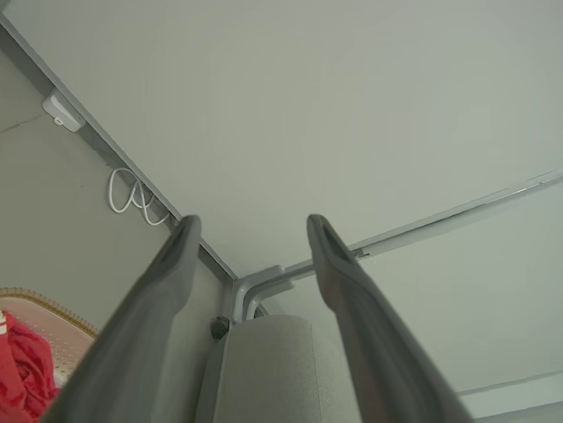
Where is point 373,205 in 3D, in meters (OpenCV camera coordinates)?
(0.257, -0.017, 0.818)

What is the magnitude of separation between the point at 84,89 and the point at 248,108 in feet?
1.264

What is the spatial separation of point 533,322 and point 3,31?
1.868 m

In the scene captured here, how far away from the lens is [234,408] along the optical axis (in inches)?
22.89

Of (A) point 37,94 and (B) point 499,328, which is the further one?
(B) point 499,328

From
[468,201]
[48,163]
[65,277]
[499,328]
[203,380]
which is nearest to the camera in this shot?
[65,277]

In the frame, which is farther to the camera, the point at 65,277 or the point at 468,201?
the point at 468,201

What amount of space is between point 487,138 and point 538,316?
80.2cm

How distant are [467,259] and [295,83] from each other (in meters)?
0.761

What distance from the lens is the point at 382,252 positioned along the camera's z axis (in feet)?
3.021

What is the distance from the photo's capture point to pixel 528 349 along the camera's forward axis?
46.95 inches

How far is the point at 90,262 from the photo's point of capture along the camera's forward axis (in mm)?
601

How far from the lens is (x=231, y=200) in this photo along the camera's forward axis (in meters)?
0.804

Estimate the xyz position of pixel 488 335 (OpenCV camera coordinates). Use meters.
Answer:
(0.805, 0.482, 1.146)

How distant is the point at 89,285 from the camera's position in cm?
57.6

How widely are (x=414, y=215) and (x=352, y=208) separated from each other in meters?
0.181

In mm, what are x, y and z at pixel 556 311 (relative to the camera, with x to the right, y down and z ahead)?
(989, 358, 1048)

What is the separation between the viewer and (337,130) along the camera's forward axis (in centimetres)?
68.8

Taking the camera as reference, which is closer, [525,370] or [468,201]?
[468,201]

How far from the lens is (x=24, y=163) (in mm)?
540

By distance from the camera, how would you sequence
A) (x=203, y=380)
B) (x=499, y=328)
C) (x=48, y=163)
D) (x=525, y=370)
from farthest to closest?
(x=525, y=370)
(x=499, y=328)
(x=203, y=380)
(x=48, y=163)

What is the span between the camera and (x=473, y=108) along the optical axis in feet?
2.159

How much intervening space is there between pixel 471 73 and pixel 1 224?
0.969 metres
